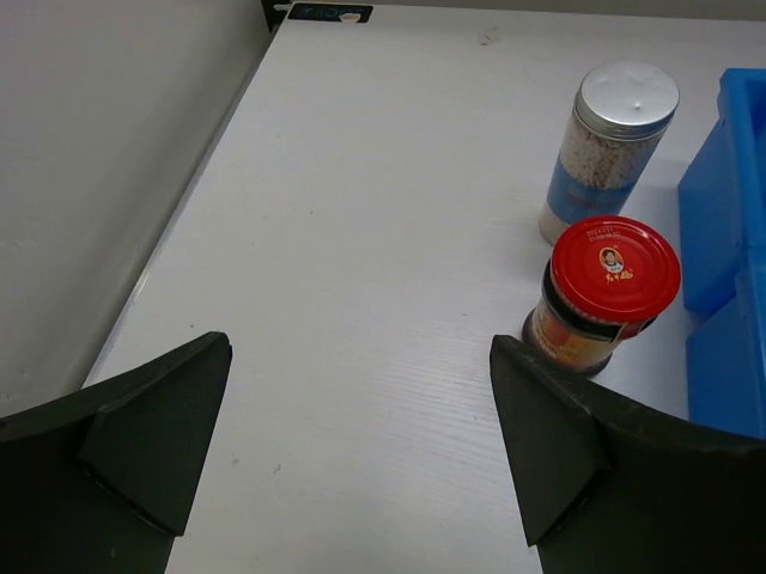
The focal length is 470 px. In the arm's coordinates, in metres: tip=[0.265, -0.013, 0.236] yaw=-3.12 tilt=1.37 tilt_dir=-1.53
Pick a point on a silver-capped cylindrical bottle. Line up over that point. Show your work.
Silver-capped cylindrical bottle: pixel (626, 101)
Spot straight below the gripper: (398, 456)
Offset right in the picture ≈ 0.152 m
Offset up in the picture ≈ 0.183 m
Picture right, in the arm's axes = (cos(yaw), sin(yaw)) = (cos(-3.12), sin(-3.12)) = (-1.000, -0.022)
Picture up, in the arm's axes = (-sin(yaw), cos(yaw)) = (0.022, -1.000)
Move = offset right · picture right + offset up · picture up = 0.152 · (-1.000, -0.022) + 0.183 · (0.022, -1.000) = (-0.148, -0.186) m
Goal = tip + move = (0.265, -0.013) + (-0.148, -0.186) = (0.117, -0.199) m
Distance to move = √((-0.148)² + (-0.186)²) = 0.238 m
Lined up before the move (within 0.02 m)? 0.238 ≥ 0.02, so no
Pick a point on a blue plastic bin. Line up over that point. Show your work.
Blue plastic bin: pixel (722, 190)
Spot straight below the gripper: (398, 456)
Offset right in the picture ≈ 0.236 m
Offset up in the picture ≈ 0.162 m
Picture right, in the arm's axes = (cos(yaw), sin(yaw)) = (cos(-3.12), sin(-3.12)) = (-1.000, -0.022)
Picture up, in the arm's axes = (-sin(yaw), cos(yaw)) = (0.022, -1.000)
Move = offset right · picture right + offset up · picture up = 0.236 · (-1.000, -0.022) + 0.162 · (0.022, -1.000) = (-0.232, -0.167) m
Goal = tip + move = (0.265, -0.013) + (-0.232, -0.167) = (0.033, -0.180) m
Distance to move = √((-0.232)² + (-0.167)²) = 0.286 m
Lined up before the move (within 0.02 m)? 0.286 ≥ 0.02, so no
